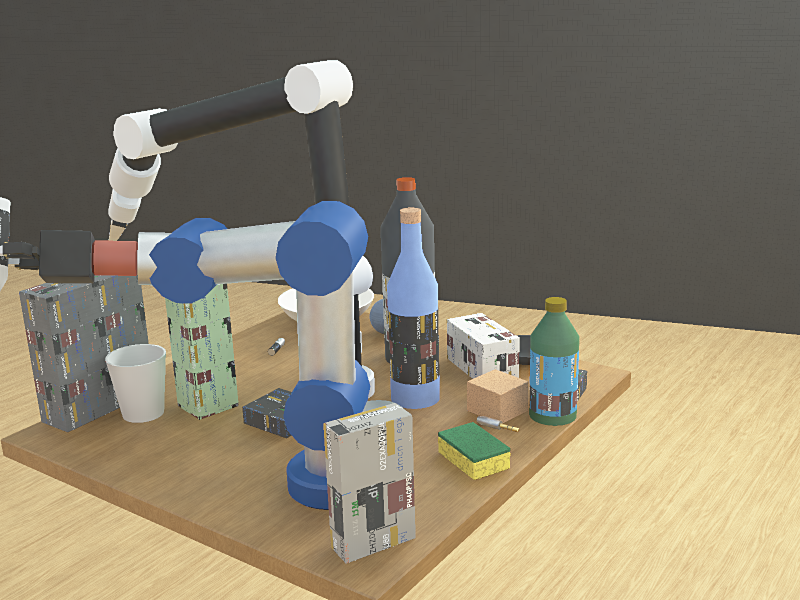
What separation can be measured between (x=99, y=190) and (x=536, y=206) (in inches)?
88.30

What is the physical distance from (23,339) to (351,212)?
128.59 inches

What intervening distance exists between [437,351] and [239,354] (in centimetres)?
41.0

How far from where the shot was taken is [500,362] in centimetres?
150.9

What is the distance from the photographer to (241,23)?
4216 mm

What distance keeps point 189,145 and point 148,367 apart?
10.816 ft

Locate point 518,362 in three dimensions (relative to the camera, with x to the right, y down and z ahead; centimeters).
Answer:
(19.1, 10.1, 152.3)

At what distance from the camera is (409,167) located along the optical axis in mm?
4157

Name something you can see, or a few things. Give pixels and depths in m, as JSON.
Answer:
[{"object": "box", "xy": [481, 346], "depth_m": 1.489}, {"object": "cup", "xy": [139, 381], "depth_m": 1.394}]

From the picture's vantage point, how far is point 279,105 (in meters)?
1.354

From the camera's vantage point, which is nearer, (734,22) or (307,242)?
(307,242)

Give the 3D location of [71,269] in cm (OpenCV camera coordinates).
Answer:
(-41.2, -3.8, 118.7)

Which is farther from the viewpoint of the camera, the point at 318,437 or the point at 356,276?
the point at 356,276

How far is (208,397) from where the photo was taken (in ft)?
4.684

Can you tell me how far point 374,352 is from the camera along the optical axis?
165.5 cm

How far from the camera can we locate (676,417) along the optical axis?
315.6 cm

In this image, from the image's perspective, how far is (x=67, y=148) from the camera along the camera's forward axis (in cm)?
477.5

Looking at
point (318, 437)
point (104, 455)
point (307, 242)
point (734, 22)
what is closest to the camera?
point (307, 242)
